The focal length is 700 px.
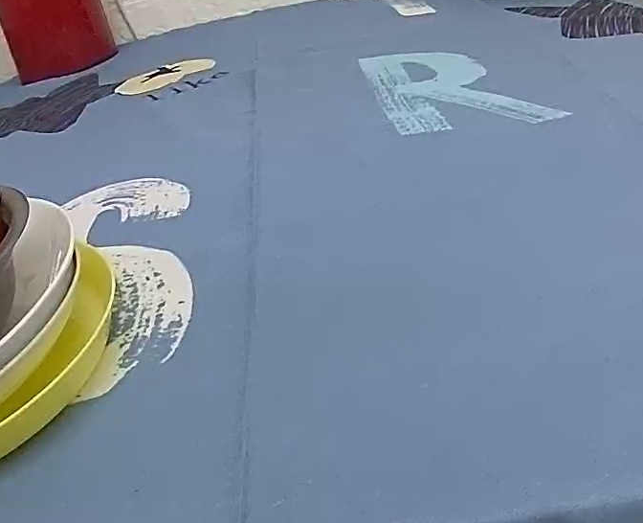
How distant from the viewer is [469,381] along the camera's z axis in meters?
0.243

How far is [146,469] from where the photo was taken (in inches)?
8.95

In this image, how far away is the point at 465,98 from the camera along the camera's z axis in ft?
1.604

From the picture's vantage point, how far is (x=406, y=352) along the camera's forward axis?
0.856 feet

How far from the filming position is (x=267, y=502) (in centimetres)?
20.8

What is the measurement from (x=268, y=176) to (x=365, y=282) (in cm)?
13.7

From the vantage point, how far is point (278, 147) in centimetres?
45.8

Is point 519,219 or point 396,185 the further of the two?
point 396,185

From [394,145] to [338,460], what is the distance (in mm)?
250

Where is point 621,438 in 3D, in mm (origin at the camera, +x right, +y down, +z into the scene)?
(97, 52, 209)

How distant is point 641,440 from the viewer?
0.207 meters

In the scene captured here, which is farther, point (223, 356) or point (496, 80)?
point (496, 80)

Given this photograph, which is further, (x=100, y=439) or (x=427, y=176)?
(x=427, y=176)

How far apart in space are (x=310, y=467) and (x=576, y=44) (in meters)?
0.498

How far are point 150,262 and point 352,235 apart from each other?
0.334 ft

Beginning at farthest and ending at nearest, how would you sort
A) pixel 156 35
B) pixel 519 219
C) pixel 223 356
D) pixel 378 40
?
pixel 156 35, pixel 378 40, pixel 519 219, pixel 223 356

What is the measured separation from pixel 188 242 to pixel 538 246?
0.174 meters

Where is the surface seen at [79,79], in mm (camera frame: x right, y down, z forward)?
(-277, -224, 800)

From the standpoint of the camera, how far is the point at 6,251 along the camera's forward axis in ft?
0.812

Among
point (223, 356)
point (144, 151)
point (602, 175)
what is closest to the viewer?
point (223, 356)

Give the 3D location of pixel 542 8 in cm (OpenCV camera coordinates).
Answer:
(24.4, -28.0, 72.2)

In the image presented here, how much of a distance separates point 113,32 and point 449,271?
2.619 ft

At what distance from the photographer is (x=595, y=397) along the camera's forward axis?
0.226m
